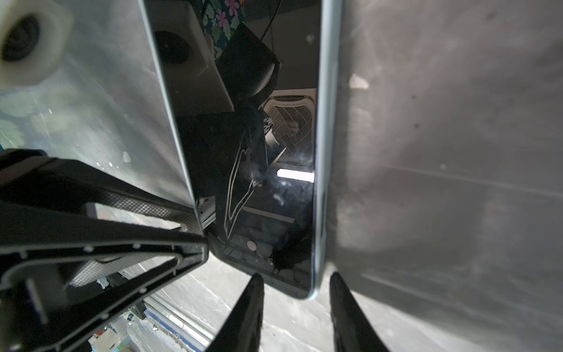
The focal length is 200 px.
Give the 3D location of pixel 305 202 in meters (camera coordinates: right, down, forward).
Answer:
(0.005, 0.012, 0.081)

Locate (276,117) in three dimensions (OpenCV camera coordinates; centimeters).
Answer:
(-0.6, -1.9, 7.4)

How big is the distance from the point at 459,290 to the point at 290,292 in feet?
0.24

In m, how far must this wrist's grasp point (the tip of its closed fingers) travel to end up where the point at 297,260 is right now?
0.01

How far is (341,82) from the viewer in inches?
2.44

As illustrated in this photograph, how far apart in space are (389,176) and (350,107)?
25mm

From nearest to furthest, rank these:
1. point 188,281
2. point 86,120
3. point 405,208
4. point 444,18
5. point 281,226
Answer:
point 444,18, point 405,208, point 281,226, point 86,120, point 188,281

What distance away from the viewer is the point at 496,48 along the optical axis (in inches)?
1.75

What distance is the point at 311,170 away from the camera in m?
0.07

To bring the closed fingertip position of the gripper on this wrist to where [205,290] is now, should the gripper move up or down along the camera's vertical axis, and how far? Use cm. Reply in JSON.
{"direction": "down", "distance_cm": 5.3}

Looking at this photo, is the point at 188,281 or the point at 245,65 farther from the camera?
the point at 188,281

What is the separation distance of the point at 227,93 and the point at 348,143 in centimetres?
5.3

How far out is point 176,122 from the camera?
102mm

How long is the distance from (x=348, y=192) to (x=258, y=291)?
0.05 metres

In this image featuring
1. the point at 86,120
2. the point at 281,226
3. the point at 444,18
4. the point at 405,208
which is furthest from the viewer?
the point at 86,120

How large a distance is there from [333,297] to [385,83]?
83 millimetres

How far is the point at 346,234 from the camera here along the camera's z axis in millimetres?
83

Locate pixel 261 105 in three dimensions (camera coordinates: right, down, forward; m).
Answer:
(-0.012, -0.023, 0.076)

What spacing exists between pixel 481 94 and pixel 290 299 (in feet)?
0.42

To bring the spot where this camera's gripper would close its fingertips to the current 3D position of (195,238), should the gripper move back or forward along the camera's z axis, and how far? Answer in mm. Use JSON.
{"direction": "forward", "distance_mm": 29}

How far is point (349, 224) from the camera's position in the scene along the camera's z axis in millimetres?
81

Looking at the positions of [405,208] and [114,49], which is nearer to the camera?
[405,208]

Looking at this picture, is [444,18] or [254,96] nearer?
[444,18]

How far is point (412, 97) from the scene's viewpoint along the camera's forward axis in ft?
0.18

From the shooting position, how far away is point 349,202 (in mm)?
77

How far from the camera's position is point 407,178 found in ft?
0.21

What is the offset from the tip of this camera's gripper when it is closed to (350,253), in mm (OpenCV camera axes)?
(26, -16, -8)
